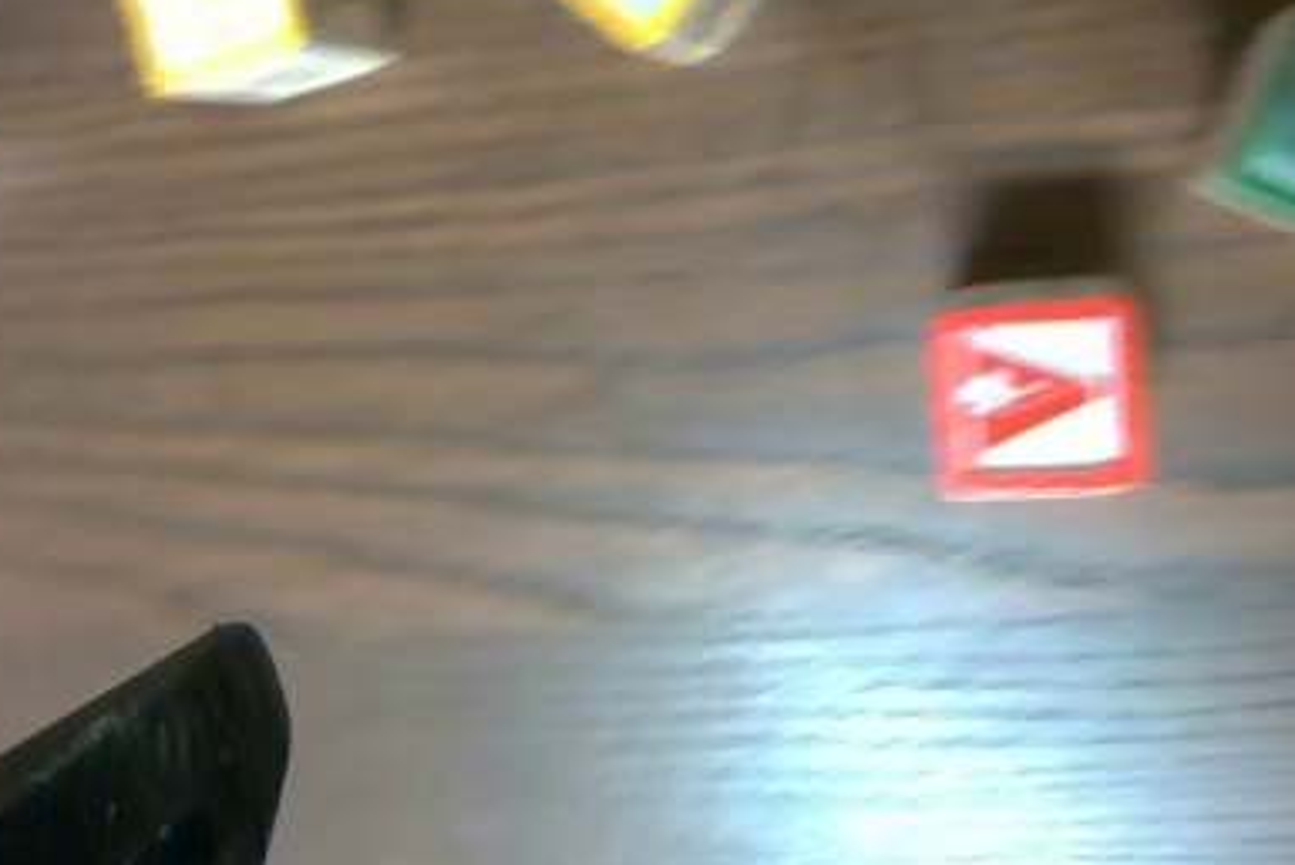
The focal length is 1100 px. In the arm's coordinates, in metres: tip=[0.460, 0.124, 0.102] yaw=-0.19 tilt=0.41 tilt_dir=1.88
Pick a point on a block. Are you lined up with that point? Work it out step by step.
Block: at (1037, 395)
Spot straight below the gripper: (925, 446)
Offset right in the image ≈ 0.020 m
Offset up in the image ≈ 0.015 m
Image right, in the arm's axes = (cos(yaw), sin(yaw)) = (cos(-0.19), sin(-0.19)) = (0.982, -0.189)
Image up, in the arm's axes = (-sin(yaw), cos(yaw)) = (0.189, 0.982)
Move = offset right · image right + offset up · image up = 0.020 · (0.982, -0.189) + 0.015 · (0.189, 0.982) = (0.022, 0.011) m
Goal = tip + move = (0.460, 0.124) + (0.022, 0.011) = (0.482, 0.135) m
Length of the move = √(0.022² + 0.011²) = 0.025 m
Lined up (within 0.02 m)? 0.025 ≥ 0.02, so no
